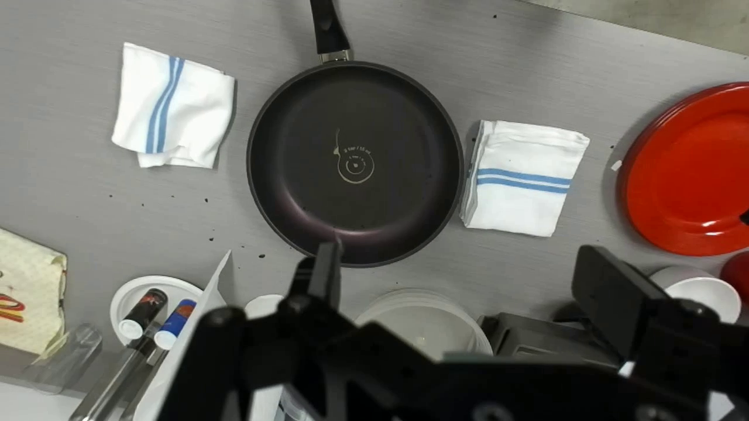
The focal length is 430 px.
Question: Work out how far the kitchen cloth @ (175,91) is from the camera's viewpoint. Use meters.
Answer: 0.594

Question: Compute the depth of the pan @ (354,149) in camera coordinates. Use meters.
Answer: 0.635

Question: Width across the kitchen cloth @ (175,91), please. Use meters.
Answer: 0.162

